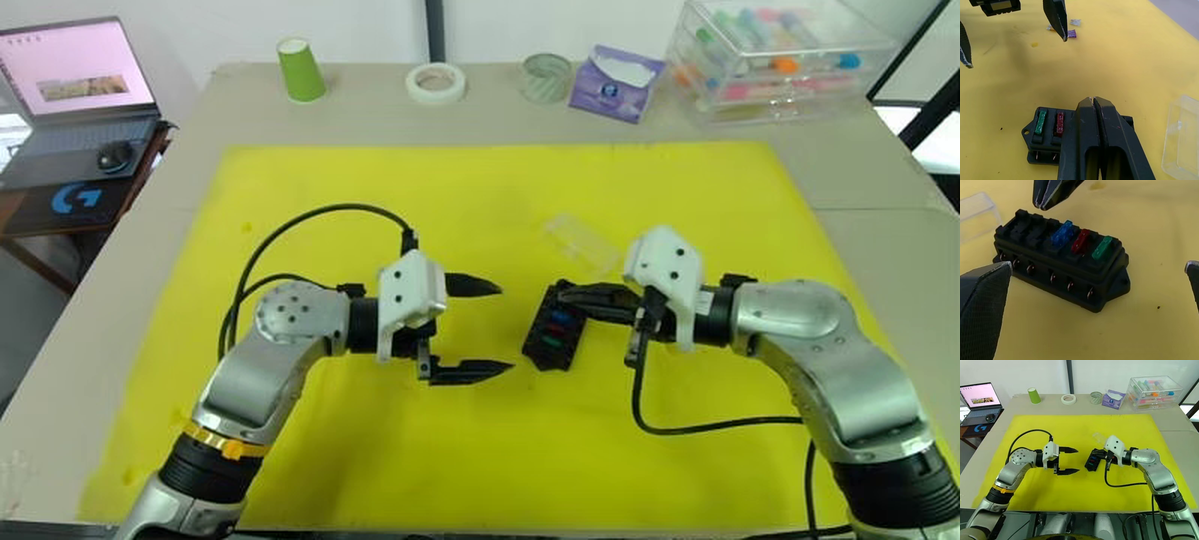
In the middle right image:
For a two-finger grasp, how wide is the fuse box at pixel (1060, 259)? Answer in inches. 1.9 in.
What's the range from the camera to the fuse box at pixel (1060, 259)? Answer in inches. 6.1 in.
